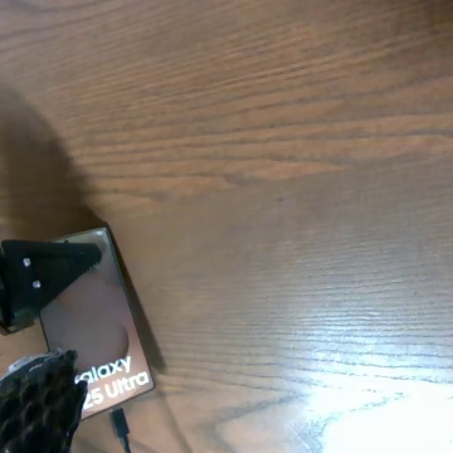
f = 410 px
Looking at this frame, should the TCP go left to align with the phone? Reply YES or NO. -> YES.
Forward distance along the gripper's axis, fingertips to the phone, in centimeters? -> 23.8
